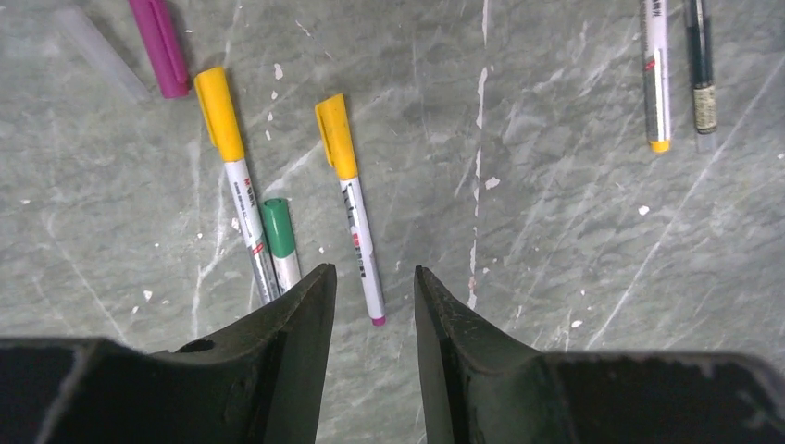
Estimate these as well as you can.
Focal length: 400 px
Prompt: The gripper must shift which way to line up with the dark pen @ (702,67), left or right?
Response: Right.

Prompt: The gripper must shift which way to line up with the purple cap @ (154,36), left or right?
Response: Left.

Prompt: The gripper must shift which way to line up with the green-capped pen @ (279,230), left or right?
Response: Left.

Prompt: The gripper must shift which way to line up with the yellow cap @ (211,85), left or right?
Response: Left.

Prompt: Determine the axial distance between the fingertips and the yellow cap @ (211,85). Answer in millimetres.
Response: 75 millimetres.

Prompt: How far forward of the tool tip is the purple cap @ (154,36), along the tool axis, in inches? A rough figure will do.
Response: 3 inches.

